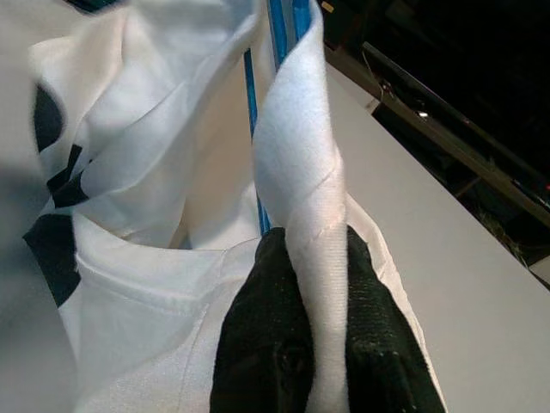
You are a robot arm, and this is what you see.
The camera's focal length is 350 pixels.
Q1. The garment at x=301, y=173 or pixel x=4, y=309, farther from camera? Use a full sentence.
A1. Between the garment at x=301, y=173 and pixel x=4, y=309, the greater distance from the camera belongs to pixel x=4, y=309.

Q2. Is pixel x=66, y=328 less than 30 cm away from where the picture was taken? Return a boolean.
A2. True

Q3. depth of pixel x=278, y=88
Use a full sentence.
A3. The estimated depth of pixel x=278, y=88 from the camera is 7.0 cm.

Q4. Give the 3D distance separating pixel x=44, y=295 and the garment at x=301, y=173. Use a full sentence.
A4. In the real scene, pixel x=44, y=295 and the garment at x=301, y=173 are separated by 15.4 cm, point to point.

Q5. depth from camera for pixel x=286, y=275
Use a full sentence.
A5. The camera's distance to pixel x=286, y=275 comes out to 6.4 cm.

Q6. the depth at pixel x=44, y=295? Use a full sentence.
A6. The photo places pixel x=44, y=295 at a depth of 16.0 cm.

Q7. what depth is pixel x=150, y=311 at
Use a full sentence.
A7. Measured from the camera, pixel x=150, y=311 is 13.9 cm away.

